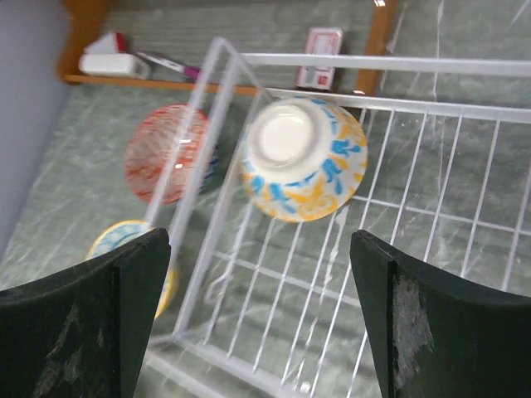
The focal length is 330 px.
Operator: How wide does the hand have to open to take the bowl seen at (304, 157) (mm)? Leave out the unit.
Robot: 107
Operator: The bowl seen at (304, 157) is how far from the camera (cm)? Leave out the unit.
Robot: 25.2
